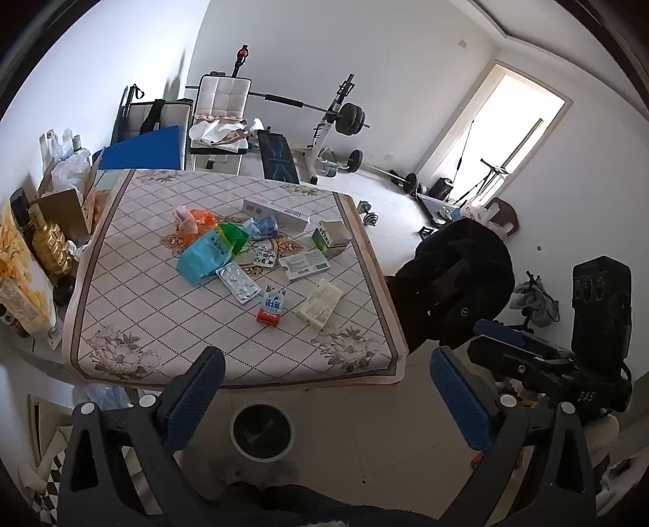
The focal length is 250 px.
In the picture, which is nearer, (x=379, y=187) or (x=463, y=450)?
(x=463, y=450)

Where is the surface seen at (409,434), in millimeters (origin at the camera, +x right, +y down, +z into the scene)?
(489, 943, 1203)

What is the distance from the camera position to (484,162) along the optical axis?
9.282ft

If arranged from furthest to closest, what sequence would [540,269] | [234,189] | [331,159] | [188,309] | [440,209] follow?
[440,209] > [331,159] > [540,269] > [234,189] > [188,309]

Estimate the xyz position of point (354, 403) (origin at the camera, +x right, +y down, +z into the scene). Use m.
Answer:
(0.150, 0.692, 1.217)

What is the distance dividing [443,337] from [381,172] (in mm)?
2503

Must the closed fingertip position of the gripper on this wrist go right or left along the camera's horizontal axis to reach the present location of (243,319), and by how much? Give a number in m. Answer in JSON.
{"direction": "left", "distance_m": 0.185}

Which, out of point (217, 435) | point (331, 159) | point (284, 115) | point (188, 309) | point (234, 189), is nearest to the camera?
point (188, 309)

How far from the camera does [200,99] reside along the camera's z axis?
4.241ft

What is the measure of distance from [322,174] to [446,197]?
2034 millimetres

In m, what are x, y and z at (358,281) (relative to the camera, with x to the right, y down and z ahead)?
(0.094, 0.018, 0.735)

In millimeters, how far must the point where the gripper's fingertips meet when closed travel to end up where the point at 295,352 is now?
430

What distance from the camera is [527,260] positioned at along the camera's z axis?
1691 mm

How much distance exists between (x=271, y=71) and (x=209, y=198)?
6.390ft

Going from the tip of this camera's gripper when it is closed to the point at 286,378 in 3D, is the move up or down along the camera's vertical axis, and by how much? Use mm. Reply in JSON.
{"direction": "down", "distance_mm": 190}

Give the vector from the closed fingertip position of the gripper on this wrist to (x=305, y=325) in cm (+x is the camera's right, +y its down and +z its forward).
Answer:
(-4.9, 8.4, 45.1)

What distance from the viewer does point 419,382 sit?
1455 mm

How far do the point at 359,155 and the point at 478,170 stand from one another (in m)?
2.02

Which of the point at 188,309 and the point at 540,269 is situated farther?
the point at 540,269

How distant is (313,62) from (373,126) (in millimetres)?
1037

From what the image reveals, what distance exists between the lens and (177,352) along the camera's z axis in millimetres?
423

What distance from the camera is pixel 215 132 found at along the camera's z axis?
4.484ft

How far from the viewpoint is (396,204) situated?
2.74m

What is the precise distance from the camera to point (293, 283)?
637 mm

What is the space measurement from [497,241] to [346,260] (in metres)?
0.77

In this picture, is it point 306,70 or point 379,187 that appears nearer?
point 306,70

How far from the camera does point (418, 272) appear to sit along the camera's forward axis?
49.11 inches
